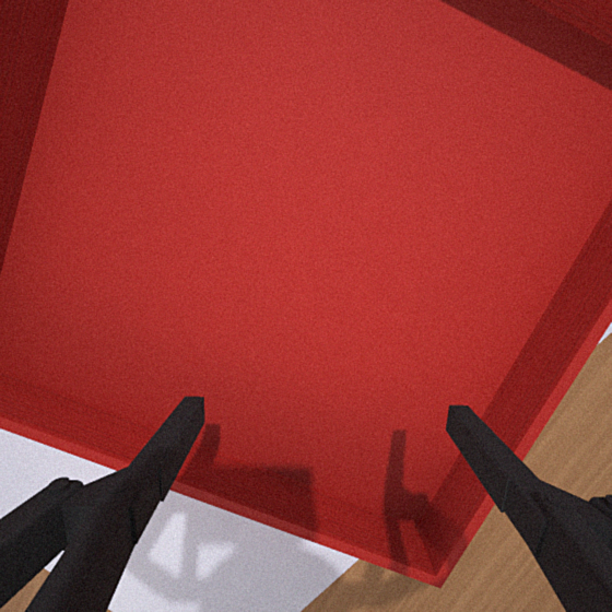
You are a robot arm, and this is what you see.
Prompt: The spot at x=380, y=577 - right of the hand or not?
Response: yes

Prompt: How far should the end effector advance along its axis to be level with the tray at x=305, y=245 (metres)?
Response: 0.065 m

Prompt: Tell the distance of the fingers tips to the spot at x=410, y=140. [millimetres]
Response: 142 mm

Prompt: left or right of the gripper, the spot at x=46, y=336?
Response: left

